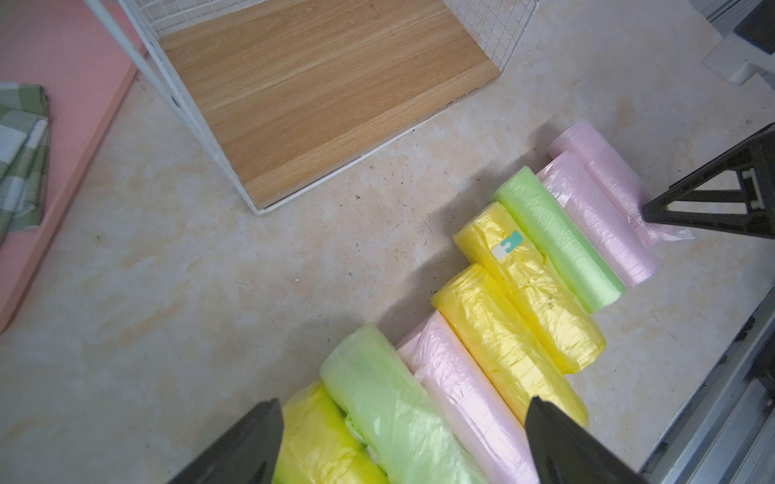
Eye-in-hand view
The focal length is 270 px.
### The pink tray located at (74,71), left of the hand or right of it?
left

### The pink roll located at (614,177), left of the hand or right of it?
right

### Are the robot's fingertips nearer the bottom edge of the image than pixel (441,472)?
no

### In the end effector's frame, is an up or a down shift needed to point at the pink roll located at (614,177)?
up

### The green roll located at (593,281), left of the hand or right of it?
right

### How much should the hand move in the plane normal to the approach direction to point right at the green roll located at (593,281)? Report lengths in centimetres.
right: 15.9 centimetres, then down: 2.8 centimetres

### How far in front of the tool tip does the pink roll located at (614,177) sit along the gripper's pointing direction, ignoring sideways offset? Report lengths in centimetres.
about 20.5 centimetres

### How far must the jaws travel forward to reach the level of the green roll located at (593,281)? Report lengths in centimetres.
about 12.6 centimetres

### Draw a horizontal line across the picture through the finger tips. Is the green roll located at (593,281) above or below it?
above

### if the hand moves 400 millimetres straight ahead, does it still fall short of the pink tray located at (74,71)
no

